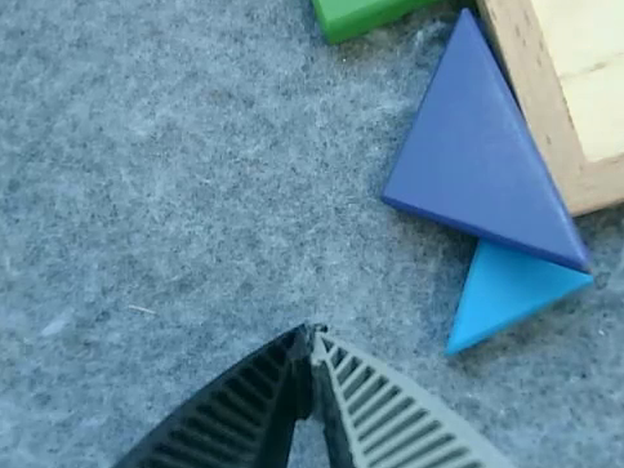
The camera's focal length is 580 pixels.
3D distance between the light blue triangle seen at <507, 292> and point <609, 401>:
3 cm.
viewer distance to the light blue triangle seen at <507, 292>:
12 cm.
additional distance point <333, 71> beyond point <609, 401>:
2 cm.
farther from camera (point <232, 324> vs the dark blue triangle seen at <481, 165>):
Point <232, 324>.
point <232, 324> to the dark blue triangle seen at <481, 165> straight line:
7 cm.
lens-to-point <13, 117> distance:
16 cm.
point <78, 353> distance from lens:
15 cm.
